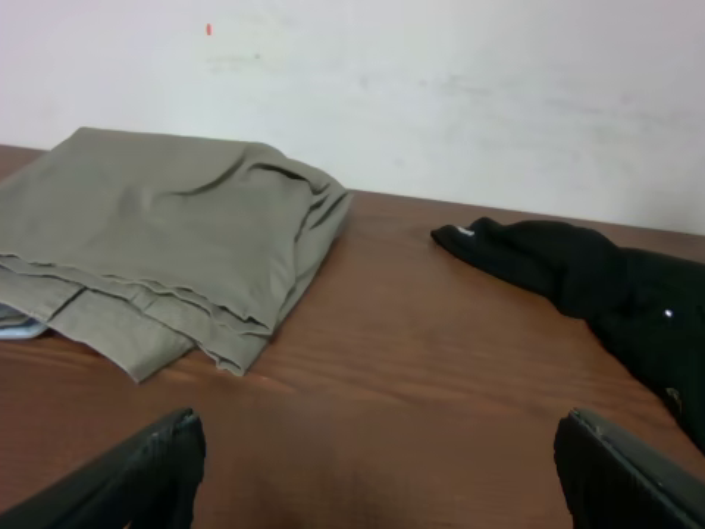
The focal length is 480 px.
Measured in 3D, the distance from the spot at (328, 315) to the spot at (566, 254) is 23 cm.
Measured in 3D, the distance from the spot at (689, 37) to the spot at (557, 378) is 43 cm.
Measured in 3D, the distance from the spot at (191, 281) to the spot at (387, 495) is 19 cm.
